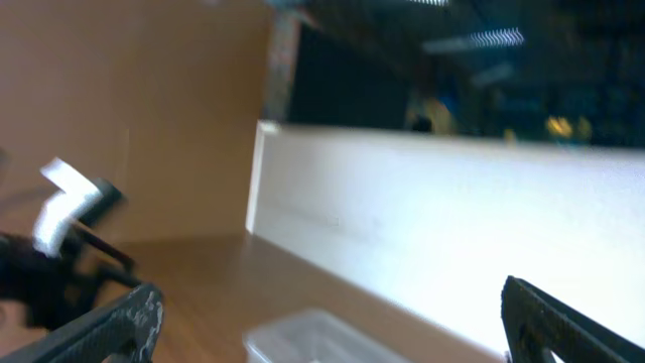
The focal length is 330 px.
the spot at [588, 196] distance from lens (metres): 0.5
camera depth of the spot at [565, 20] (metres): 2.0
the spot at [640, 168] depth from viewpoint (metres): 0.5
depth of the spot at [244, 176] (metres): 1.1
